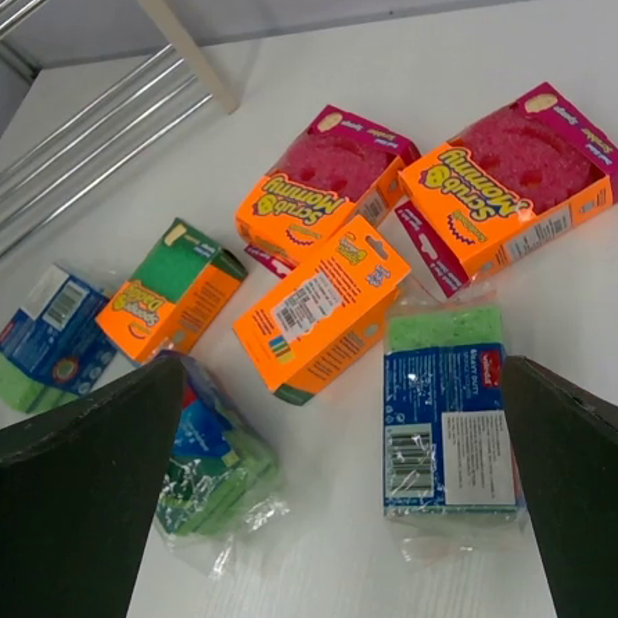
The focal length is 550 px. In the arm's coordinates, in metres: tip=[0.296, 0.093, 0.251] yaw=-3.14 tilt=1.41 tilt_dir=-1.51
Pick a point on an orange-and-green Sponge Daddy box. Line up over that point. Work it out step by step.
Orange-and-green Sponge Daddy box: pixel (318, 320)
Going straight down, the gripper lands at: (458, 485)
Error right in the picture: about -0.092 m
Error up in the picture: about 0.122 m
Picture right, in the arm's axes = (cos(yaw), sin(yaw)) = (cos(-3.14), sin(-3.14)) = (-1.000, -0.002)
Picture up, in the arm's axes = (-sin(yaw), cos(yaw)) = (0.002, -1.000)
Move = error right * picture right + error up * picture up = -0.092 * (-1.000, -0.002) + 0.122 * (0.002, -1.000) = (0.092, -0.122) m
New position = tip + move = (0.296, 0.093) + (0.092, -0.122) = (0.388, -0.029) m
Length of the move = sqrt(0.092^2 + (-0.122)^2) = 0.153 m
Lined up before moving (within 0.02 m)? 0.153 >= 0.02, so no
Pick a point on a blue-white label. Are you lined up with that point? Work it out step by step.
Blue-white label: pixel (446, 441)
Going straight down, the gripper lands at: (458, 485)
Error right in the picture: about -0.004 m
Error up in the picture: about 0.024 m
Picture right, in the arm's axes = (cos(yaw), sin(yaw)) = (cos(-3.14), sin(-3.14)) = (-1.000, -0.002)
Picture up, in the arm's axes = (-sin(yaw), cos(yaw)) = (0.002, -1.000)
Move = error right * picture right + error up * picture up = -0.004 * (-1.000, -0.002) + 0.024 * (0.002, -1.000) = (0.004, -0.024) m
New position = tip + move = (0.296, 0.093) + (0.004, -0.024) = (0.300, 0.069) m
Length of the move = sqrt(0.004^2 + (-0.024)^2) = 0.024 m
Lined up (within 0.02 m)? 0.024 >= 0.02, so no
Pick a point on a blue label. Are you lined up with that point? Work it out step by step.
Blue label: pixel (434, 380)
Going straight down, the gripper lands at: (458, 485)
Error right in the picture: about -0.008 m
Error up in the picture: about 0.060 m
Picture right, in the arm's axes = (cos(yaw), sin(yaw)) = (cos(-3.14), sin(-3.14)) = (-1.000, -0.002)
Picture up, in the arm's axes = (-sin(yaw), cos(yaw)) = (0.002, -1.000)
Move = error right * picture right + error up * picture up = -0.008 * (-1.000, -0.002) + 0.060 * (0.002, -1.000) = (0.008, -0.060) m
New position = tip + move = (0.296, 0.093) + (0.008, -0.060) = (0.304, 0.033) m
Length of the move = sqrt(0.008^2 + (-0.060)^2) = 0.061 m
Lined up (within 0.02 m)? 0.061 >= 0.02, so no
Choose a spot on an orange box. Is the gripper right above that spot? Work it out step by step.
Orange box: pixel (287, 216)
Going straight down, the gripper lands at: (458, 485)
Error right in the picture: about -0.124 m
Error up in the picture: about 0.225 m
Picture right, in the arm's axes = (cos(yaw), sin(yaw)) = (cos(-3.14), sin(-3.14)) = (-1.000, -0.002)
Picture up, in the arm's axes = (-sin(yaw), cos(yaw)) = (0.002, -1.000)
Move = error right * picture right + error up * picture up = -0.124 * (-1.000, -0.002) + 0.225 * (0.002, -1.000) = (0.124, -0.225) m
New position = tip + move = (0.296, 0.093) + (0.124, -0.225) = (0.420, -0.132) m
Length of the move = sqrt(0.124^2 + (-0.225)^2) = 0.257 m
Lined up (within 0.02 m)? 0.257 >= 0.02, so no
